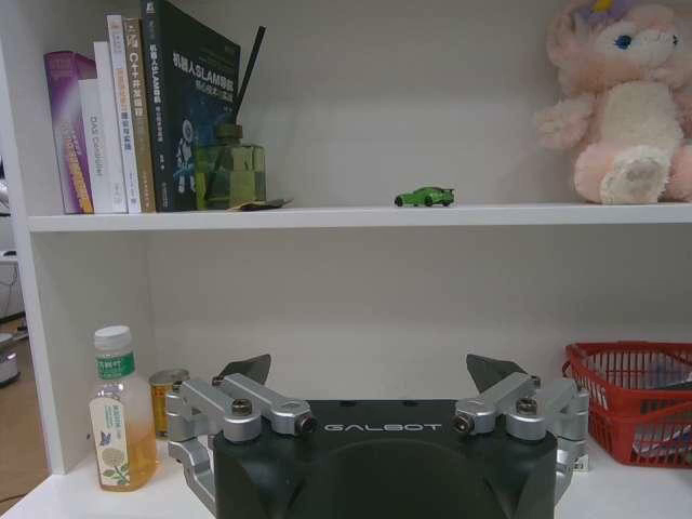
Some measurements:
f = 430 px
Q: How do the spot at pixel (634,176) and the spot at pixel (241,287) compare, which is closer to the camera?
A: the spot at pixel (634,176)
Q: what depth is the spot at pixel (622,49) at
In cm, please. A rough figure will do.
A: approximately 53 centimeters
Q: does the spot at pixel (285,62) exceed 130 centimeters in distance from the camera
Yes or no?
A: no
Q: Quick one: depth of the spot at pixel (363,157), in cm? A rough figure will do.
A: approximately 69 centimeters
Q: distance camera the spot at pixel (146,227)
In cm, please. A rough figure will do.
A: approximately 50 centimeters
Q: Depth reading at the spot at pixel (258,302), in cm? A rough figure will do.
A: approximately 75 centimeters
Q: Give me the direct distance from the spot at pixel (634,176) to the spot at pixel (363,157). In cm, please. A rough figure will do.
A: approximately 38 centimeters
